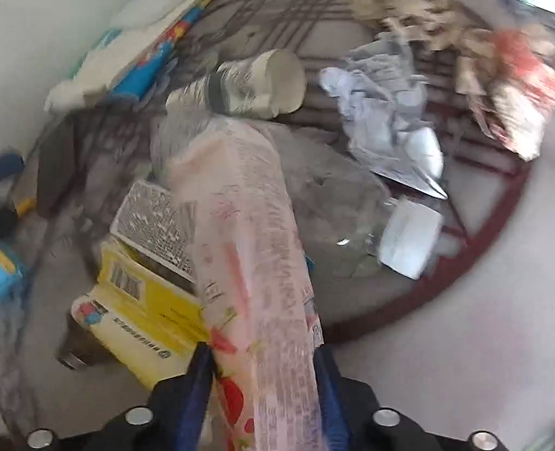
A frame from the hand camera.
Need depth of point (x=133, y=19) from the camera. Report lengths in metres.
0.392 metres
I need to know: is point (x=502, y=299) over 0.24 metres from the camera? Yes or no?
no
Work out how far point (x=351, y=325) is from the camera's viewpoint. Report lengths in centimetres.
15.8 centimetres
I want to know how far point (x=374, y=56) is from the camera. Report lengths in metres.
0.147 metres
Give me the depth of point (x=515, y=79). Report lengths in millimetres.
135 millimetres
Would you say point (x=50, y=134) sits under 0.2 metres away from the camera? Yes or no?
no
